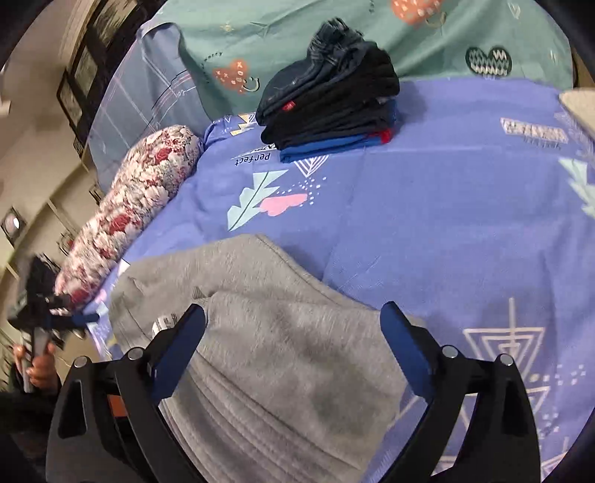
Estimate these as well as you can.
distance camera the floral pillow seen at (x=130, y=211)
About 557 mm from the camera.

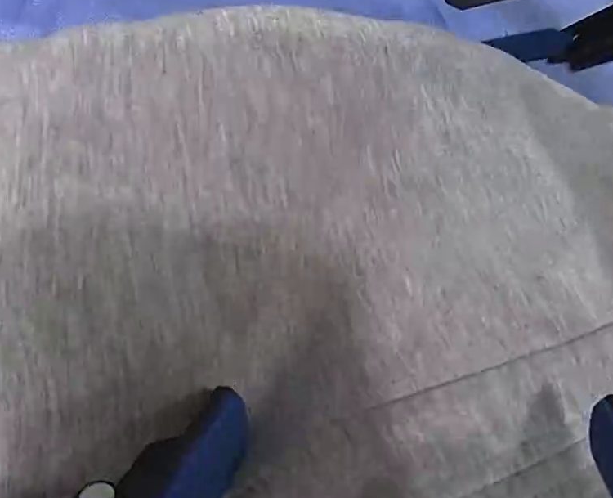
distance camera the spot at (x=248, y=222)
About 133 mm from the camera.

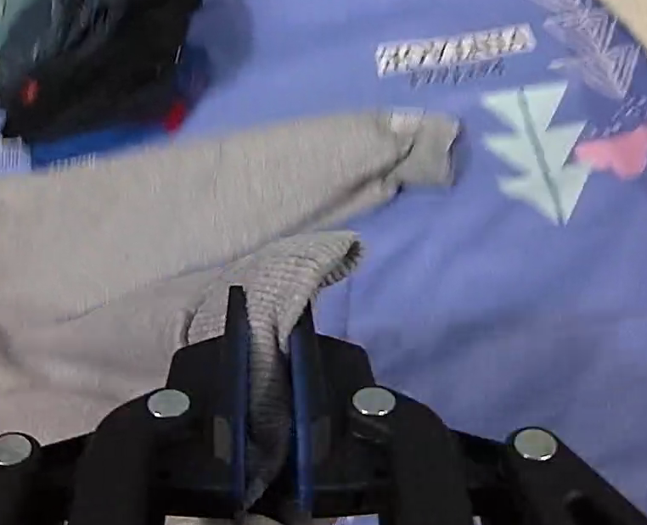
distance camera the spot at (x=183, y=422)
About 79 mm from the camera.

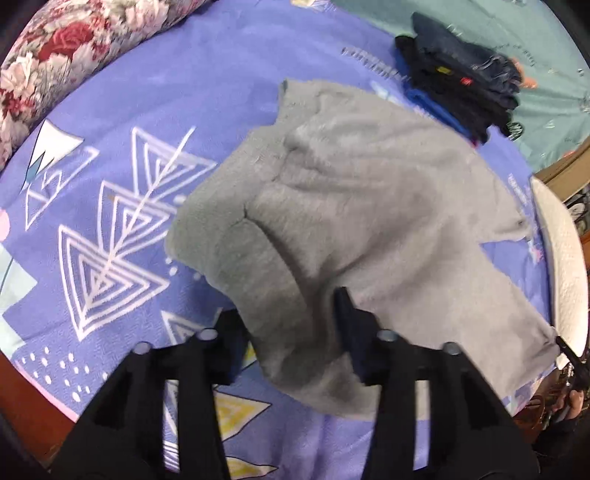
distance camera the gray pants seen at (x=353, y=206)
About 147 mm from the camera.

